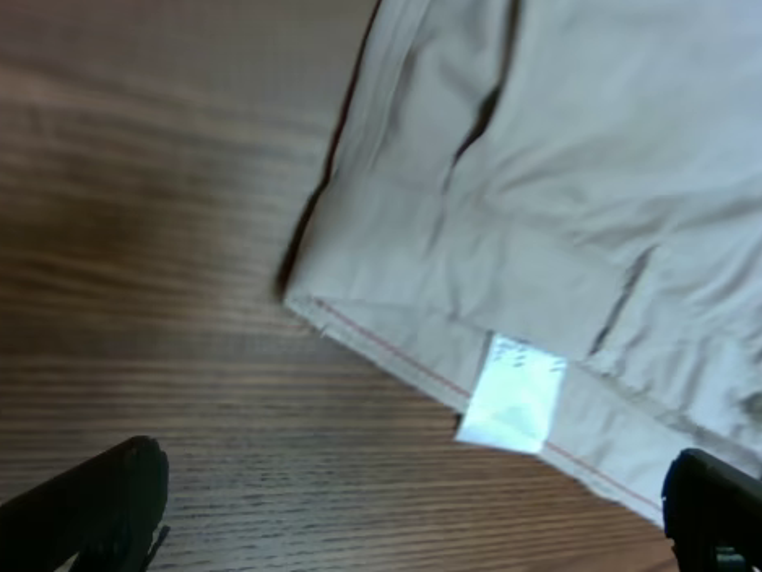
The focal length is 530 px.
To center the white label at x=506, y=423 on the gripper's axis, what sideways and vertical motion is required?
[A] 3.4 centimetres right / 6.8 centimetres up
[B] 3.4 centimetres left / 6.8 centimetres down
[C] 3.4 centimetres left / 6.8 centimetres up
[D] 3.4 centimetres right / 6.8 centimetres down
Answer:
D
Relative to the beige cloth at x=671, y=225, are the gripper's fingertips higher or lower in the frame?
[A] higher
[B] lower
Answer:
B
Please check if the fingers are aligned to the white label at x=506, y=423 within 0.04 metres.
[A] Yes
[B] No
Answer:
B
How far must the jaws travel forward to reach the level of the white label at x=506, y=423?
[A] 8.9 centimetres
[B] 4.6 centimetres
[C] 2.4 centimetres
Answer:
A
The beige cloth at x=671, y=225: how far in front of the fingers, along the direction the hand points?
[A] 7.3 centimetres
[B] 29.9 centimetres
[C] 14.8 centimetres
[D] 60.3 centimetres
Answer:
C
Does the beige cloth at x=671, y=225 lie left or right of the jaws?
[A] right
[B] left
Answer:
A
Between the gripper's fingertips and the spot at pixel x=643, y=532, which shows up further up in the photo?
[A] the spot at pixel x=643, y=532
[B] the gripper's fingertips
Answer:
B
